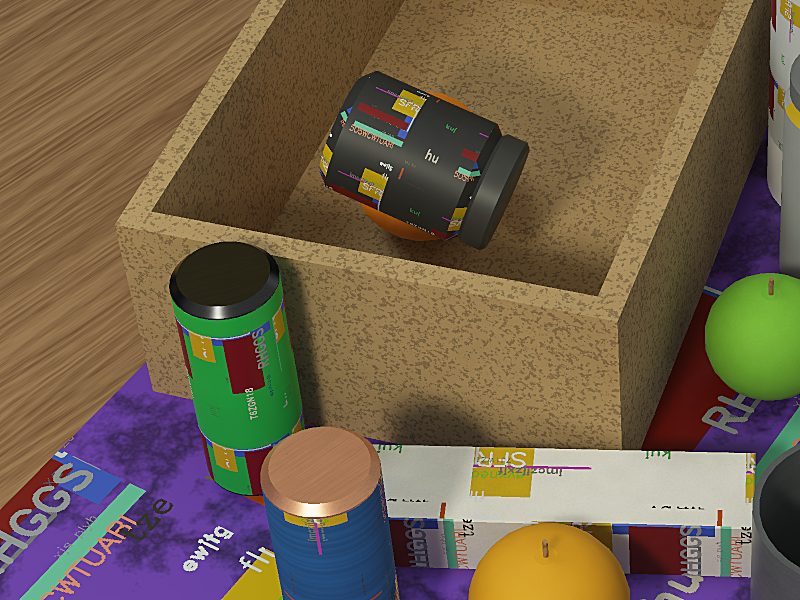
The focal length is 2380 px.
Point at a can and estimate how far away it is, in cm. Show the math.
Location: (237, 358)
Edge pixels: (189, 379), (293, 358)
Size in the image = √((293 - 189)² + (379 - 358)²) = 106 px
True size ≈ 5.1 cm
Distance from the camera = focal length × true size / size in the image = 2380 × 5.1 / 106 = 114.5 cm
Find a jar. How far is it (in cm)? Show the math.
Location: (422, 160)
Edge pixels: (335, 121), (509, 199)
Size in the image = √((509 - 335)² + (199 - 121)²) = 191 px
True size ≈ 9.7 cm
Distance from the camera = focal length × true size / size in the image = 2380 × 9.7 / 191 = 120.9 cm
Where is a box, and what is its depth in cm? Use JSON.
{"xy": [576, 490], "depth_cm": 114.1}
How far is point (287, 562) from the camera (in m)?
1.052
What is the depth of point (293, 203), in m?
1.360
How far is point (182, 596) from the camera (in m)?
1.163
